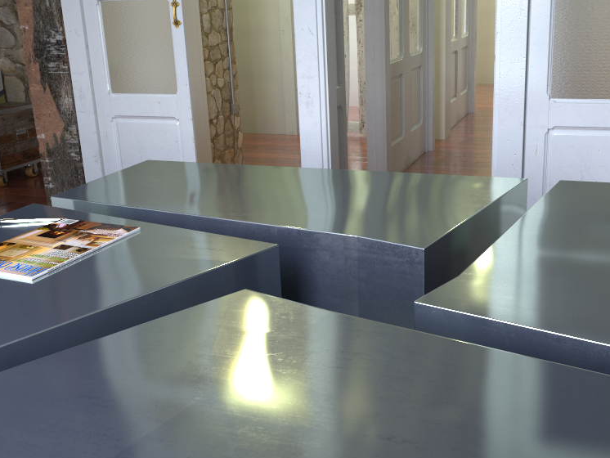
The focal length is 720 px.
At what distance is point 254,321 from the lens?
1111 mm

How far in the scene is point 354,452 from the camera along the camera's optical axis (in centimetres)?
79

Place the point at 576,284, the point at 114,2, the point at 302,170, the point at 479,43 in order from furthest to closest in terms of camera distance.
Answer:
the point at 479,43 > the point at 114,2 > the point at 302,170 > the point at 576,284

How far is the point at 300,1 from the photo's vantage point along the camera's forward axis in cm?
286

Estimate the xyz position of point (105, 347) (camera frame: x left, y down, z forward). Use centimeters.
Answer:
(29, 17, 106)

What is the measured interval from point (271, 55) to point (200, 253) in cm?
484

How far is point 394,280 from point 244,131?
5042 mm

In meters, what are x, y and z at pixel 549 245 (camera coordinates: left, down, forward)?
(-0.47, 0.03, 1.36)

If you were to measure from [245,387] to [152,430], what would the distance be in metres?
0.13

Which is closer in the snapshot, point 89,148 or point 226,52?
point 89,148

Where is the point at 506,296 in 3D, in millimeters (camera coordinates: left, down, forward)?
(-323, 108, 1152)

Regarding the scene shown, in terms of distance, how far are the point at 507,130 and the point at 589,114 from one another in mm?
298

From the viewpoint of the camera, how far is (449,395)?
2.90 feet

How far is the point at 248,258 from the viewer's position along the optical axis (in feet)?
4.57

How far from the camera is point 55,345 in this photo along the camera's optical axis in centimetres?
114

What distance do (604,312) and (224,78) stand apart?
13.0ft

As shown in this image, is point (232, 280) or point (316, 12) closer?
point (232, 280)

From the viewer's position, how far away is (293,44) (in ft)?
19.4

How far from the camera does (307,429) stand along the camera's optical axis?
83cm

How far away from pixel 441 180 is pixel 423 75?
11.0ft

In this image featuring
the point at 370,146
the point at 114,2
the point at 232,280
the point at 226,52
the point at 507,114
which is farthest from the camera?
the point at 226,52

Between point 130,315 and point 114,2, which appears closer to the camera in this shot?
point 130,315

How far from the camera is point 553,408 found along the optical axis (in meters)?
0.84
